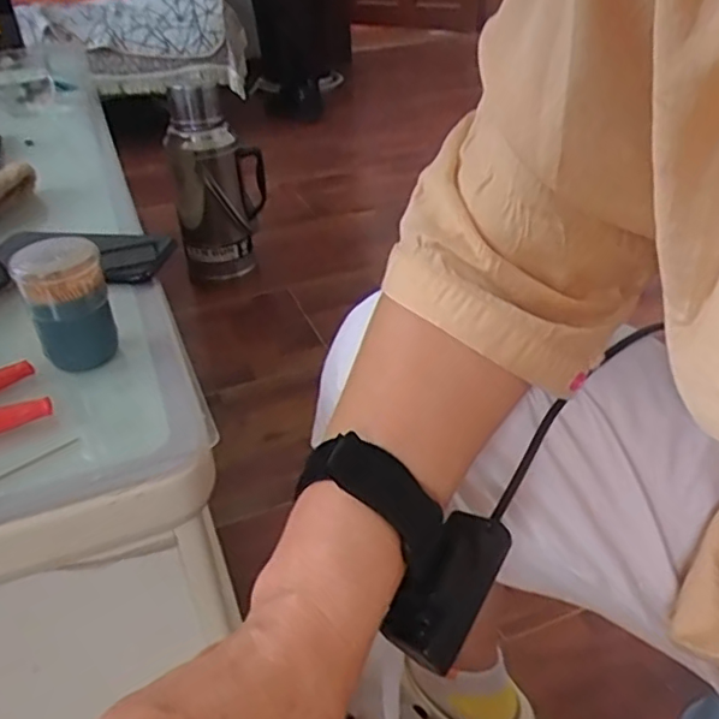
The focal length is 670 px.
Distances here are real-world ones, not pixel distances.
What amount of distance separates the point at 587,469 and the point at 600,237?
14.9cm

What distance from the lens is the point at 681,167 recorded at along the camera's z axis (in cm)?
23.5

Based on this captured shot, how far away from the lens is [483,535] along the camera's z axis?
12.50 inches

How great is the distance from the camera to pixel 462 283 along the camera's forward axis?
0.319m

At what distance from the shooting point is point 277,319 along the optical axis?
1446mm

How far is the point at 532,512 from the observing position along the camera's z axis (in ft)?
1.308

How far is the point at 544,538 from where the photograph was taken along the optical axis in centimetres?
40.4

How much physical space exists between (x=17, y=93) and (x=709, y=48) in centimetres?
95.7

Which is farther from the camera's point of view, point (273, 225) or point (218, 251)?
point (273, 225)

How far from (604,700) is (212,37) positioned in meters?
1.829

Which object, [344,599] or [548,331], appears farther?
[548,331]

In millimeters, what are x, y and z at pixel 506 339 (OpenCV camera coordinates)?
(69, -9, 316)

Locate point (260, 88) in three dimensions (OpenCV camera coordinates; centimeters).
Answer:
(-33.0, -90.1, 224.2)

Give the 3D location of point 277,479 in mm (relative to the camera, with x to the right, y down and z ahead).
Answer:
(-119, 173, 978)

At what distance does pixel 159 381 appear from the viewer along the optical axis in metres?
0.419

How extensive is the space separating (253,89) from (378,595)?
2166 millimetres

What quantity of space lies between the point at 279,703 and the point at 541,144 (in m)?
0.229

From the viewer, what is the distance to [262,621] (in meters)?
0.258

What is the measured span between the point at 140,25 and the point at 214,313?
3.074 feet

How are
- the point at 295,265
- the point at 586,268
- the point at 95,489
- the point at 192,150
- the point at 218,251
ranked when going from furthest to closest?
the point at 295,265 → the point at 218,251 → the point at 192,150 → the point at 95,489 → the point at 586,268

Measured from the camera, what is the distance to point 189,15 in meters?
1.853

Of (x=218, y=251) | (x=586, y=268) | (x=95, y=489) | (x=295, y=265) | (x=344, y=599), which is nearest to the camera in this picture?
(x=344, y=599)

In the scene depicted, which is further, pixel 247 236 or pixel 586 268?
pixel 247 236
